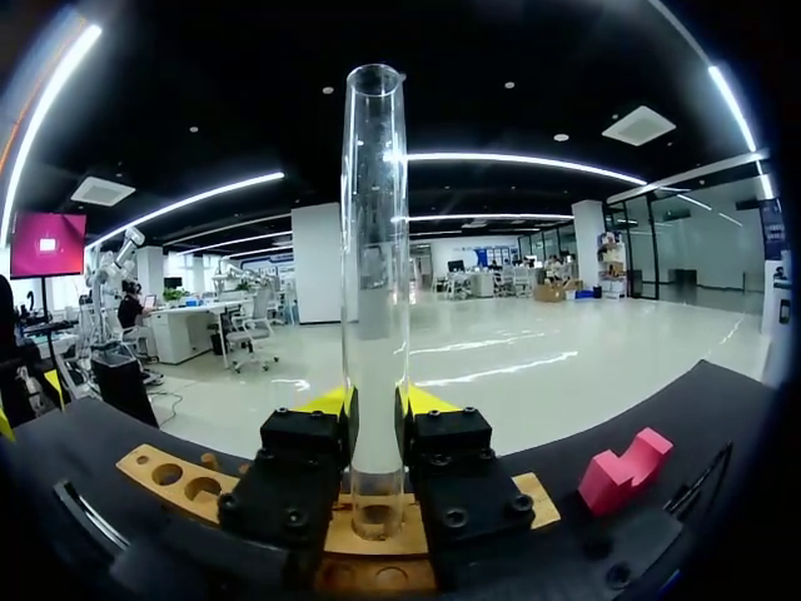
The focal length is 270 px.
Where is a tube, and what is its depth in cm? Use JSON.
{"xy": [373, 144], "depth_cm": 8.1}
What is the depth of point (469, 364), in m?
2.438
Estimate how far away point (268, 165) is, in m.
3.046
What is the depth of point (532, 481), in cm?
8.4
